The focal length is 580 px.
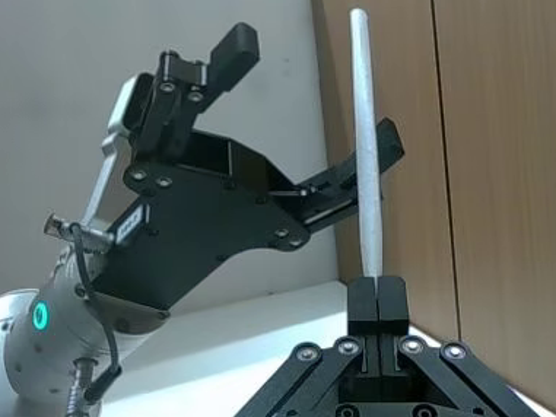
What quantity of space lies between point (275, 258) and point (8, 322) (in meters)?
0.645

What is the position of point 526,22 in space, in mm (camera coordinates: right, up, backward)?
(215, 161, -466)

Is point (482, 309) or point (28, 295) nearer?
point (28, 295)

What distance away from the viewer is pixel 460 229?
2.075 ft

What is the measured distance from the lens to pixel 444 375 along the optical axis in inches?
5.09

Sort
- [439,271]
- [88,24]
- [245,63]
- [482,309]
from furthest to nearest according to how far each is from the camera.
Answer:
[88,24]
[439,271]
[482,309]
[245,63]

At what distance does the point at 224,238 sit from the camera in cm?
25.7

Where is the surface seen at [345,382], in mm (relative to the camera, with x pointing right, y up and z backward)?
(16, -40, -134)

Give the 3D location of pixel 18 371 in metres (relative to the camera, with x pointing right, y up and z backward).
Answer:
(-0.133, -0.083, -0.317)

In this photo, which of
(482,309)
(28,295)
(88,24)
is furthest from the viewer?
(88,24)

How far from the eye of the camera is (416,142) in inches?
27.13

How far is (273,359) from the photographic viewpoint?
0.745m

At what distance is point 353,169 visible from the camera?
0.243 metres

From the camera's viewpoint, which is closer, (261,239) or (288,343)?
(261,239)

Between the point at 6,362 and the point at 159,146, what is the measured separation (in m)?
0.177

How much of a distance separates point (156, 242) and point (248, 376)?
489 mm

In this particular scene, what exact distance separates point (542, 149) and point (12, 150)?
27.28 inches

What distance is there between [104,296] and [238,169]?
97 millimetres

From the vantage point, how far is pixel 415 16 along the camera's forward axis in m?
0.635

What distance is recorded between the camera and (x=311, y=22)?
931mm

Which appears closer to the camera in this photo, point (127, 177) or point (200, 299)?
point (127, 177)

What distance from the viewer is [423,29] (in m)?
0.623

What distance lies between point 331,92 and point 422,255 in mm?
327
